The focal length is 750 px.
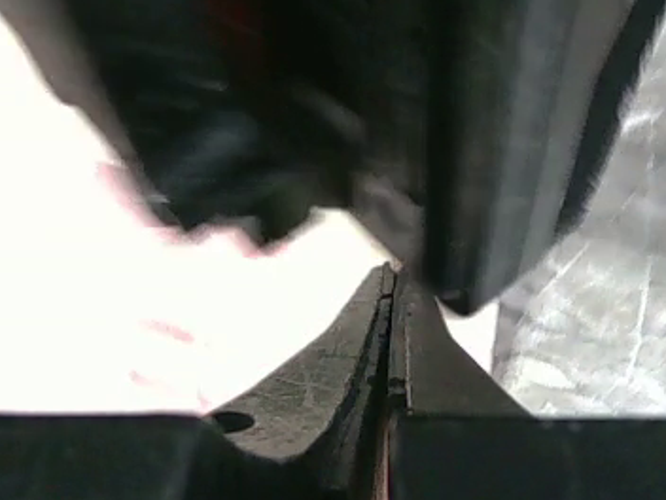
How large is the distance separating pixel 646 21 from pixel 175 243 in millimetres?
179

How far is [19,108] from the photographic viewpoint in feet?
0.80

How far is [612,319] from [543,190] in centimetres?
12.9

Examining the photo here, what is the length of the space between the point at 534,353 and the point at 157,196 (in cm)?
15.2

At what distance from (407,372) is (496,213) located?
0.04m

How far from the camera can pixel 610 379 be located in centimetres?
18.7

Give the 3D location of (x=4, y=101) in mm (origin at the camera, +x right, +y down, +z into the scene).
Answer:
(-103, -47, 245)

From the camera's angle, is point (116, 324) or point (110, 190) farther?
point (116, 324)

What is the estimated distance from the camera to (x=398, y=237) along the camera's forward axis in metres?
0.07

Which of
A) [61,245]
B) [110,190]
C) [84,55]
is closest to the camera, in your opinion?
[84,55]

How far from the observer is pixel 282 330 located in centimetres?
23.2

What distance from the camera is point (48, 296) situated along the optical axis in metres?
0.28

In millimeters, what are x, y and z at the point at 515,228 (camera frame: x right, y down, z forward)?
(16, -2, 64)

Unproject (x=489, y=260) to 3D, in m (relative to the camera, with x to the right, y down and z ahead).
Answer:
(0.014, 0.001, 0.065)

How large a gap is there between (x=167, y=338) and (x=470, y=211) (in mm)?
210

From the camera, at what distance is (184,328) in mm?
251

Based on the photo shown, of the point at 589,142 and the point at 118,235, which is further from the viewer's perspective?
the point at 118,235

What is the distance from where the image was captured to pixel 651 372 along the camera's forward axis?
0.18m

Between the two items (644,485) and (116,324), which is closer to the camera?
(644,485)

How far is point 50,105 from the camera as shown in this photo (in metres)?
0.24

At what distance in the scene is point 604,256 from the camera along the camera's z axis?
173 millimetres

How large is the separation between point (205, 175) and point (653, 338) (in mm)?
146

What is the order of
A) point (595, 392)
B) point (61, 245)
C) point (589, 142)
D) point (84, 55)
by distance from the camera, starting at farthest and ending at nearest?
point (61, 245) → point (595, 392) → point (589, 142) → point (84, 55)
